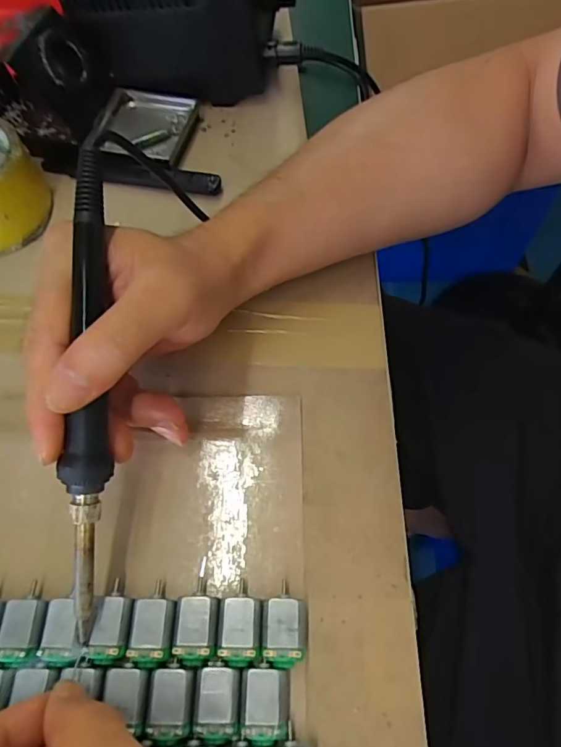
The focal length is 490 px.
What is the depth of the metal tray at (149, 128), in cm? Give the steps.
Edge pixels: (119, 109), (189, 141)
Actual size ~ 5.9 cm
Size in pixels = sqrt((189 - 119)**2 + (141 - 109)**2) = 77 px
Depth = focal length * actual size / size in pixels = 490 * 5.9 / 77 = 37.5 cm
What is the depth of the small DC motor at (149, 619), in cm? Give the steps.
Edge pixels: (160, 580), (145, 668)
Actual size ~ 4.0 cm
Size in pixels = sqrt((160 - 145)**2 + (668 - 580)**2) = 89 px
Depth = focal length * actual size / size in pixels = 490 * 4.0 / 89 = 22.0 cm
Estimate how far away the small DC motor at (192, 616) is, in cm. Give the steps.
Edge pixels: (201, 577), (191, 667)
Actual size ~ 4.1 cm
Size in pixels = sqrt((201 - 191)**2 + (667 - 577)**2) = 91 px
Depth = focal length * actual size / size in pixels = 490 * 4.1 / 91 = 22.1 cm
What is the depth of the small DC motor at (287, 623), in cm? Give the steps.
Edge pixels: (283, 579), (283, 668)
Actual size ~ 4.0 cm
Size in pixels = 668 - 579 = 89 px
Depth = focal length * actual size / size in pixels = 490 * 4.0 / 89 = 22.0 cm
